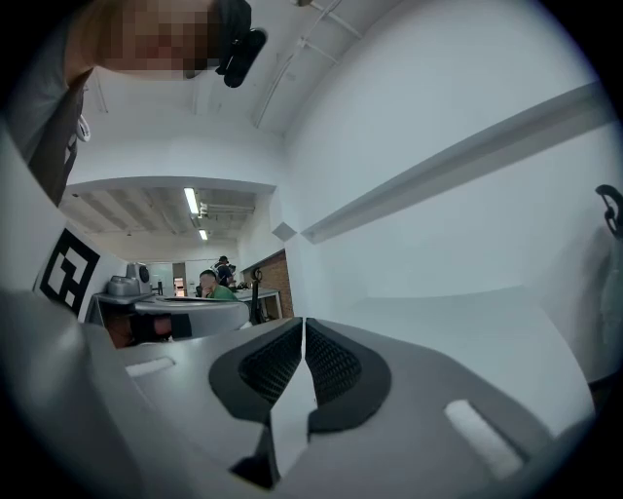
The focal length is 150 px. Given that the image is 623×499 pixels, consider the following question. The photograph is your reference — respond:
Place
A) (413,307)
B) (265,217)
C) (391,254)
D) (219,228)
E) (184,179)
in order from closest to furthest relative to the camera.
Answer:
(413,307) → (391,254) → (184,179) → (265,217) → (219,228)

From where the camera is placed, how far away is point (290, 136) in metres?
1.759

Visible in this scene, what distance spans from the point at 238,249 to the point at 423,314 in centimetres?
655.5

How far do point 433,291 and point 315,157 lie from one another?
1485mm

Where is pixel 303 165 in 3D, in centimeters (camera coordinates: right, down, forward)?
(-7.9, -92.6, 153.1)

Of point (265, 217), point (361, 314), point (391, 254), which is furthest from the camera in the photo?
point (265, 217)

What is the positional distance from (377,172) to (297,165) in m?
1.122

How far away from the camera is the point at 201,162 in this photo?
1.291m

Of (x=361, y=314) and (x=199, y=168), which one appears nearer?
(x=361, y=314)

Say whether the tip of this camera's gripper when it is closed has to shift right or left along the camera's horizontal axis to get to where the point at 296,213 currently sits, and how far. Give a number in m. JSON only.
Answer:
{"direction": "left", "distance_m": 0.155}

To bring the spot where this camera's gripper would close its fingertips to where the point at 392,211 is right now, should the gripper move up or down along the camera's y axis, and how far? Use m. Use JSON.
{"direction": "up", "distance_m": 0.301}

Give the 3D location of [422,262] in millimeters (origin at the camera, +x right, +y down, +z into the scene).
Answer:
(682, 92, 762)

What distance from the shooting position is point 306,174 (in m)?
1.485

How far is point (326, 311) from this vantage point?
1.565 metres

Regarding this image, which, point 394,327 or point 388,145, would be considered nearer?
point 394,327

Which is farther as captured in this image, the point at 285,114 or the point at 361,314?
the point at 285,114

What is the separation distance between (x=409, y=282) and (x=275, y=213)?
155.7 cm

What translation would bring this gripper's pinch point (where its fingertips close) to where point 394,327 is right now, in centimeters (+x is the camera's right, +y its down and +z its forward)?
(36.9, 29.2, 42.8)

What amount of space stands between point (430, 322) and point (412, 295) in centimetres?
39.4

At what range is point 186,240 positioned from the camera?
5057 mm

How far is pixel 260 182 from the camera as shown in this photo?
1.643 metres

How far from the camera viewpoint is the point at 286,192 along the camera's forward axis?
1.715 metres

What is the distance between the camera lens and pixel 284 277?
98.81 inches

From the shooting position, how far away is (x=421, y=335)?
0.409m

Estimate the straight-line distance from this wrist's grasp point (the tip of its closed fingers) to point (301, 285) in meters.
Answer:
1.573

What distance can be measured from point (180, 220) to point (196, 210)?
2.262 meters

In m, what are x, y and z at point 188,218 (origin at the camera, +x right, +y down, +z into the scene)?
(-4.363, -1.026, 4.342)
